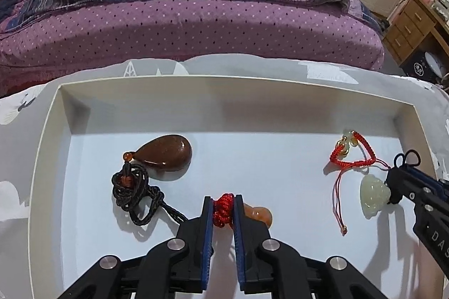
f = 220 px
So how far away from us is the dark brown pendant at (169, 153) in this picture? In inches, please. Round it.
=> About 5 in from the camera.
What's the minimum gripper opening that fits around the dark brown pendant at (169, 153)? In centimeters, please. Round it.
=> About 2 cm, judging by the image.
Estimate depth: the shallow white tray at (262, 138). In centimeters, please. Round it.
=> I'd say 16 cm.
